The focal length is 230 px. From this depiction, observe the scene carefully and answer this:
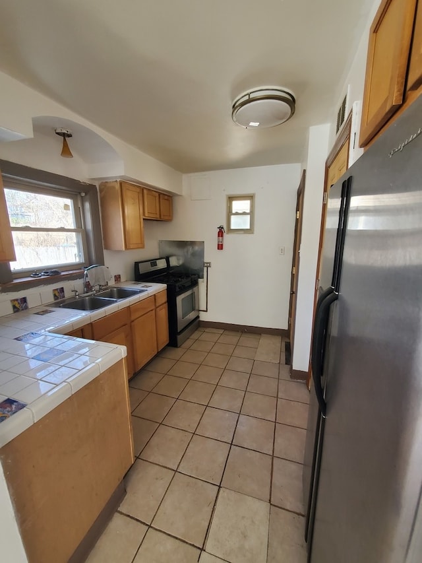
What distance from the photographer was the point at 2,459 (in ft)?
2.52

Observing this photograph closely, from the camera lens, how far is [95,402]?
114 centimetres

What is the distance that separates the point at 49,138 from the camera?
2064 millimetres

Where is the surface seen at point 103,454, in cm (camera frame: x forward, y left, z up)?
(120, 56, -90)

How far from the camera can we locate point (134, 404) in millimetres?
2121

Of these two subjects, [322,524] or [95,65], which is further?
[95,65]

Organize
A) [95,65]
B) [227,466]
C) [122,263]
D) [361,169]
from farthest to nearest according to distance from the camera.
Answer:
[122,263] → [227,466] → [95,65] → [361,169]

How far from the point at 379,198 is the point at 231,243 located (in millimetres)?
3000

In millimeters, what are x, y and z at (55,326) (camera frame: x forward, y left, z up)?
(1600, 1080, -311)

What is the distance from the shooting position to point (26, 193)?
201 centimetres

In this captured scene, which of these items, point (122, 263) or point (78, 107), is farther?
point (122, 263)

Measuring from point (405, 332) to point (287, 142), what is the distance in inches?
98.0

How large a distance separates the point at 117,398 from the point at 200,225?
9.08ft

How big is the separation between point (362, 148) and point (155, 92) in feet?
4.37

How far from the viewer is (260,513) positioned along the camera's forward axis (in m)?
1.30

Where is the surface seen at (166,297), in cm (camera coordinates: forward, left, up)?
(299, 58, -21)

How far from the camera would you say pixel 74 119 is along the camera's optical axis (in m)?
1.82

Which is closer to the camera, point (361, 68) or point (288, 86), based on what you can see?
point (361, 68)

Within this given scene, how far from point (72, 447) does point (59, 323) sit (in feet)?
2.98

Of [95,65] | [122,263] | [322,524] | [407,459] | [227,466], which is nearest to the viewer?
[407,459]

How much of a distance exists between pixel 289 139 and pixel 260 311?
2.24m

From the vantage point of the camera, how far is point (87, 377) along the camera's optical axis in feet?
3.53

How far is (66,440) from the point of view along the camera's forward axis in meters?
1.00
